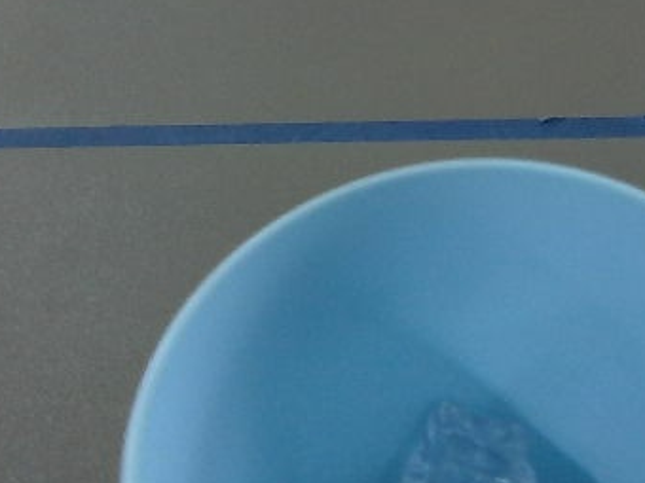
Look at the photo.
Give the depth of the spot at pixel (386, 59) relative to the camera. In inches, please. about 11.6 inches
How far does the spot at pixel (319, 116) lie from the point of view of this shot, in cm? about 27.8 centimeters
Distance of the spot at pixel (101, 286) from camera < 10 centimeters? no
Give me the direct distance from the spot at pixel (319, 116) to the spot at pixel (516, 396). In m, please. about 0.150 meters
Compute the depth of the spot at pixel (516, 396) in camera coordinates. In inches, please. about 5.8 inches
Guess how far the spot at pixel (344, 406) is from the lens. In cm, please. about 14.0 centimeters
